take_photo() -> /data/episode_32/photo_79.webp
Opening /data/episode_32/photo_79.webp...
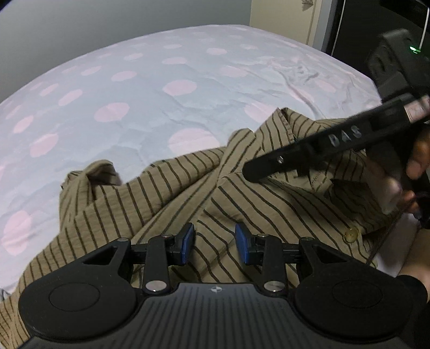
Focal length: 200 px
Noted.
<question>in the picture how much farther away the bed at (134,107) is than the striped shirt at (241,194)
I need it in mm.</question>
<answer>107</answer>
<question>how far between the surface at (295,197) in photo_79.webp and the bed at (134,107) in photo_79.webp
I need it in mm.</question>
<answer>255</answer>
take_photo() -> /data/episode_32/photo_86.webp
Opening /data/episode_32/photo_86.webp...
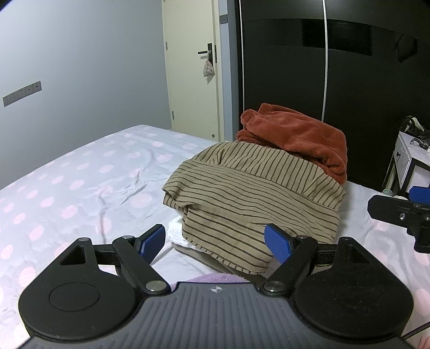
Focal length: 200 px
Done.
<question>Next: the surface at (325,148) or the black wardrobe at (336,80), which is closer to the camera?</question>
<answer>surface at (325,148)</answer>
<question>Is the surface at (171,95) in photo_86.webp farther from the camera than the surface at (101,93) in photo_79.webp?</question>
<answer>Yes</answer>
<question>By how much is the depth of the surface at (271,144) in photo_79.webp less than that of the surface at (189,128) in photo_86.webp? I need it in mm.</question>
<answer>1930</answer>
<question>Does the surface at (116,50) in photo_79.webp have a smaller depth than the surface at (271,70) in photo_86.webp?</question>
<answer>Yes</answer>
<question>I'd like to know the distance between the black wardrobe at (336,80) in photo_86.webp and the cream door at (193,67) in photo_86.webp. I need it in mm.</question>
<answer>1299</answer>
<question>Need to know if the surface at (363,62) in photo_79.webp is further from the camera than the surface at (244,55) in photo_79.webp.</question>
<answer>Yes</answer>
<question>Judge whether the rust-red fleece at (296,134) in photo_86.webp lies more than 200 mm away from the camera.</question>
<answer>Yes</answer>
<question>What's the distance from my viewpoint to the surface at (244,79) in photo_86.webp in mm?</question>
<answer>1505</answer>
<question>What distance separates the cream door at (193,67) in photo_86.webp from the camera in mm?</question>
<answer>1752</answer>
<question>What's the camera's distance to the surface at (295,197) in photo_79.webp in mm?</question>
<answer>172</answer>
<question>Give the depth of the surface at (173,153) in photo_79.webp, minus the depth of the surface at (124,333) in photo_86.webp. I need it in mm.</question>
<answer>199</answer>
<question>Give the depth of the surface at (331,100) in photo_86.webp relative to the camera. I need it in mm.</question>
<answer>1114</answer>
